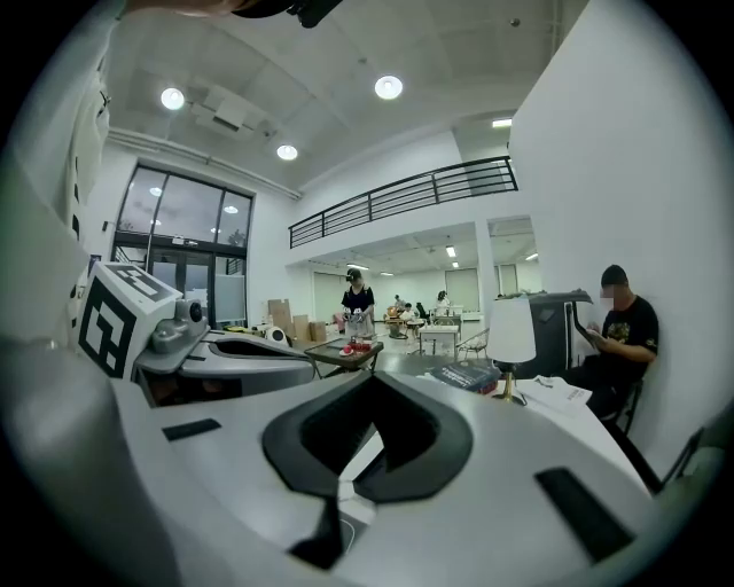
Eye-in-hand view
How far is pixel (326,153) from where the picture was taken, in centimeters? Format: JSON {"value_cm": 404.4}
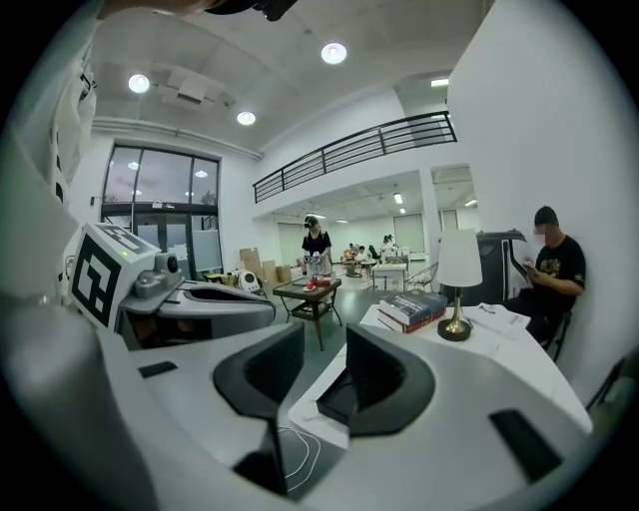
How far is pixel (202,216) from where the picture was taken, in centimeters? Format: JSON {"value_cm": 402.9}
